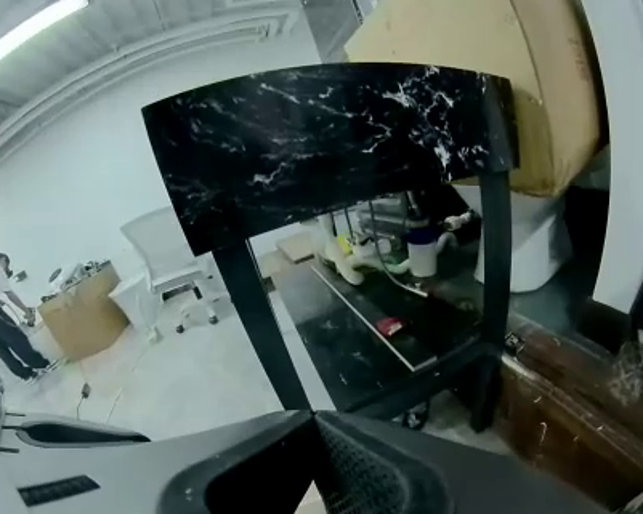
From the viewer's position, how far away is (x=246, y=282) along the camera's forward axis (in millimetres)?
263

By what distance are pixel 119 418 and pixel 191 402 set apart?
0.531 m

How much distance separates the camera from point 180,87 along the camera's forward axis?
2.239 m

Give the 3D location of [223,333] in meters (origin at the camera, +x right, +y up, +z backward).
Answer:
(-0.666, -0.512, -1.514)

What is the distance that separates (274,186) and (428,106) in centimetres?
21.5

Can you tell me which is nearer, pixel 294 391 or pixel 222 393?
pixel 294 391

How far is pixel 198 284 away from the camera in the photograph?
5.898 feet

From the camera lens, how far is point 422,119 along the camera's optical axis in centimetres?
27.1

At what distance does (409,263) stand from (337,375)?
616mm

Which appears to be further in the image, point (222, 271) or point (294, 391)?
point (294, 391)

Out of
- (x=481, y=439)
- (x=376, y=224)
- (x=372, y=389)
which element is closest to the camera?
(x=372, y=389)

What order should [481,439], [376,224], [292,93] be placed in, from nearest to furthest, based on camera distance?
[292,93] < [481,439] < [376,224]

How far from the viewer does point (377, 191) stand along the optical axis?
27.3 centimetres

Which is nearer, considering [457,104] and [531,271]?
[457,104]

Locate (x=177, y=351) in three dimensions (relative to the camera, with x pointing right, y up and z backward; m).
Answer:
(-1.015, -0.640, -1.454)

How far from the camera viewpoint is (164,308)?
2.279m

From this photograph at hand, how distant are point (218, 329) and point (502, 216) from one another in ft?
5.610

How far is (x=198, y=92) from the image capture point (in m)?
0.192

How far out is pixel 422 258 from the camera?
0.901m

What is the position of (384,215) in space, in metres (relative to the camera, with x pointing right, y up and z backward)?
(0.340, 0.231, -1.316)

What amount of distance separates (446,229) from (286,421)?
1.009 metres

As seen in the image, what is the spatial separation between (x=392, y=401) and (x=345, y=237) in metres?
0.850

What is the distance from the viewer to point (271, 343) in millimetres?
286
